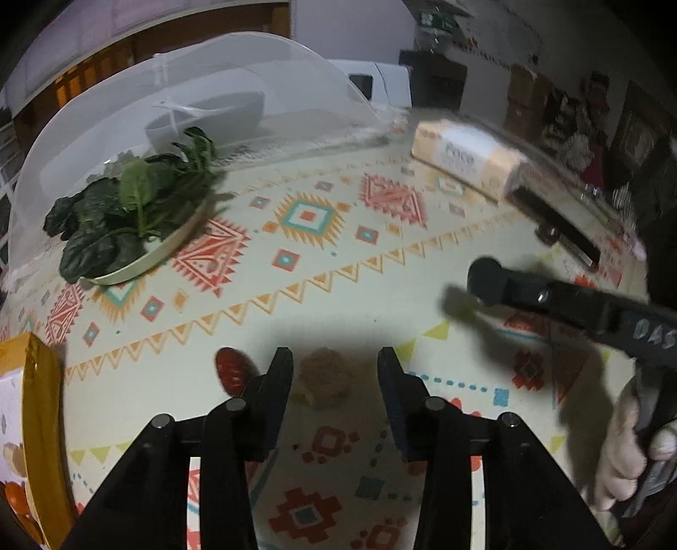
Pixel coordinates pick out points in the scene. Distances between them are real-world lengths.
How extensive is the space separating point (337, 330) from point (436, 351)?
0.063 m

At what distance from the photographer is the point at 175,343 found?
0.477 ft

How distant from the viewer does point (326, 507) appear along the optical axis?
94 mm

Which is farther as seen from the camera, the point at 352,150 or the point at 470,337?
the point at 352,150

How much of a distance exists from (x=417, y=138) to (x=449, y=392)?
0.307 m

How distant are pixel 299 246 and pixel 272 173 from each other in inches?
5.35

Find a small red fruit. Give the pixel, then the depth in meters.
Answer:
(231, 369), 0.123 meters

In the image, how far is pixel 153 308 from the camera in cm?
16.1

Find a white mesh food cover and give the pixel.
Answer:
(191, 106)

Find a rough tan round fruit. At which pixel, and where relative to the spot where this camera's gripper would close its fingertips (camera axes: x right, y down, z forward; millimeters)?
[324,378], offset (-6, 15, 6)

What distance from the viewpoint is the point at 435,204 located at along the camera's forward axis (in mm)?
250

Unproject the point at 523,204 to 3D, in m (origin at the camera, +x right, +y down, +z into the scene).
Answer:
(0.237, -0.105, 0.255)

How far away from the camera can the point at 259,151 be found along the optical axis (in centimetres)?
29.0

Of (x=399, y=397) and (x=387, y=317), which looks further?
(x=387, y=317)

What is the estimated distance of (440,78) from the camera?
98.4cm

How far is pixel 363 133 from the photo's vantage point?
1.013ft

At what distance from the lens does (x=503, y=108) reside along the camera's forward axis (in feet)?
5.212

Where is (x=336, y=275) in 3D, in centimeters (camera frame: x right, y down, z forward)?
(0.0, -0.9, 18.5)

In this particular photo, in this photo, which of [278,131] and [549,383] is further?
[278,131]

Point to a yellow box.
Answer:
(34,423)

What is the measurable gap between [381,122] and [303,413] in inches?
13.98
